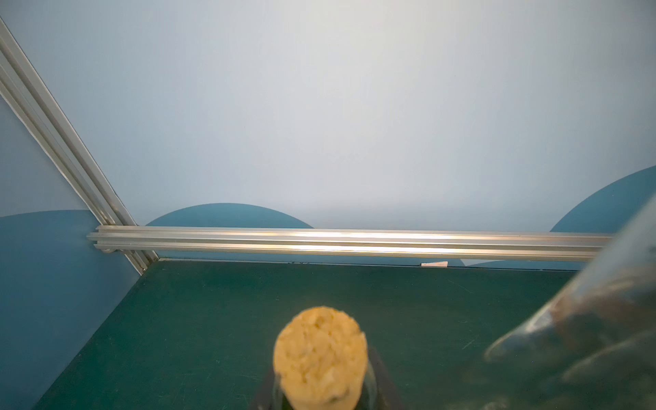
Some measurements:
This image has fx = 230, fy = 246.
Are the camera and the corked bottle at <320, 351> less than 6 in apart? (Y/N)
Y

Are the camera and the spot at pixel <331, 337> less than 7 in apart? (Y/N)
Y

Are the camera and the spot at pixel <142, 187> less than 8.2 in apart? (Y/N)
N

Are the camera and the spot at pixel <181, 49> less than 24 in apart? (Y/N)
Y

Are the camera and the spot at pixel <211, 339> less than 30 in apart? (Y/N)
Y

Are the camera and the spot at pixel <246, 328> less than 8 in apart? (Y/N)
N

